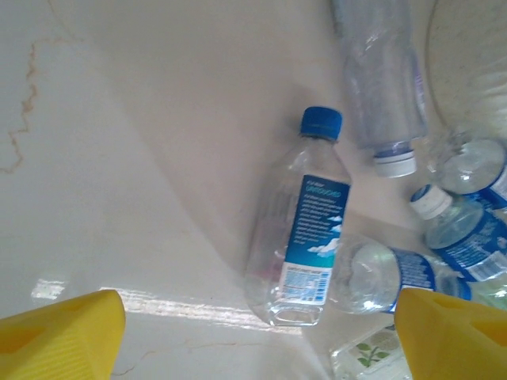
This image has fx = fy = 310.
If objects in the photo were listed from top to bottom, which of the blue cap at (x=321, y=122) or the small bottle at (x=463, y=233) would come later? The small bottle.
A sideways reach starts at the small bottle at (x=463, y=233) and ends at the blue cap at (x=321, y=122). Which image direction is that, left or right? Left.
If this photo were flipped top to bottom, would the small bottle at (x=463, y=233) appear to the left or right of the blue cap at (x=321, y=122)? Right.
